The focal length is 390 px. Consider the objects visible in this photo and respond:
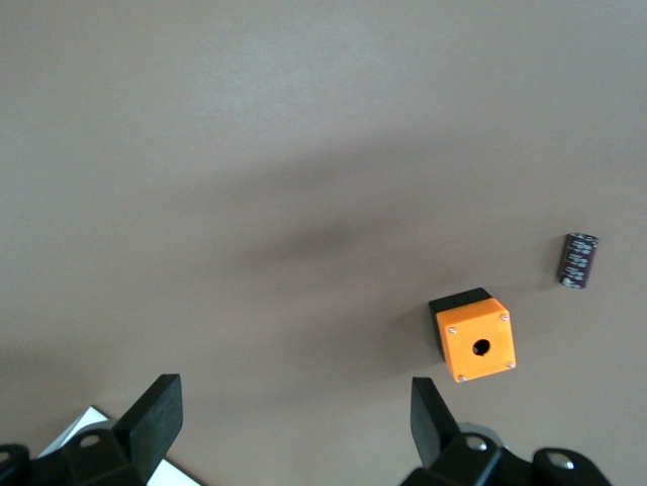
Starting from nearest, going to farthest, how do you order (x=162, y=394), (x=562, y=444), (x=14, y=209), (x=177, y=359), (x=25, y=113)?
1. (x=162, y=394)
2. (x=25, y=113)
3. (x=14, y=209)
4. (x=177, y=359)
5. (x=562, y=444)

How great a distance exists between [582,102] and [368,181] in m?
0.250

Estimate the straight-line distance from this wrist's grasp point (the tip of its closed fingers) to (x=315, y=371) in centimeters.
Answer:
36.3

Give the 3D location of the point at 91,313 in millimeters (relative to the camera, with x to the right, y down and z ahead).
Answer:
(-284, 83, 470)

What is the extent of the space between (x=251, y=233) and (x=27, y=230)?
25.0cm

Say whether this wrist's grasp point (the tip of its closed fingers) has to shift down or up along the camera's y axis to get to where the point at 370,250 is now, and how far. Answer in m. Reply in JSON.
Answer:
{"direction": "up", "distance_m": 0.053}

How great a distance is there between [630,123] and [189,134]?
487mm

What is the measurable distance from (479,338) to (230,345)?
29.9cm

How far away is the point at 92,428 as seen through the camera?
11.5 cm

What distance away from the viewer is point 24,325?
47.1 cm

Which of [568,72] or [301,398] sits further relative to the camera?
[301,398]

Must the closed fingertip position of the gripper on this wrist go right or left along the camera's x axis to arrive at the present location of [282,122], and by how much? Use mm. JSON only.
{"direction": "left", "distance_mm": 35}

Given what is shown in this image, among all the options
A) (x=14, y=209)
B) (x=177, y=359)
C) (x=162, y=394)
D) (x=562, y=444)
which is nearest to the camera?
(x=162, y=394)

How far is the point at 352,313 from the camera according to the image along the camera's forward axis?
0.489 metres

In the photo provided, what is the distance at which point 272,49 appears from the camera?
392 millimetres

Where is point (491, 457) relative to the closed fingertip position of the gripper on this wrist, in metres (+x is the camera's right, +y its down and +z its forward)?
(0.053, -0.005, -0.065)

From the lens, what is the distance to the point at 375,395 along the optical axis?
0.528 metres

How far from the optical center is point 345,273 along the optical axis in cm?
47.2

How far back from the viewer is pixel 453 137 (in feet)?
1.407

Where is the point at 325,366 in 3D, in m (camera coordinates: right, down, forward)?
(-0.001, 0.158, 0.510)

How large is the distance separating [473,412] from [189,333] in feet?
1.320

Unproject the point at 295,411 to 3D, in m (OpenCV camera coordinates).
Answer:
(-0.041, 0.227, 0.530)

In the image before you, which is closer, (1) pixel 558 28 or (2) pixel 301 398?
(1) pixel 558 28

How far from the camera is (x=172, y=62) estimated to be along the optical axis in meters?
0.391

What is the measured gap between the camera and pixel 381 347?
506 millimetres

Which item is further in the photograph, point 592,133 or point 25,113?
point 592,133

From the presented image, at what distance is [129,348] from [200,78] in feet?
1.100
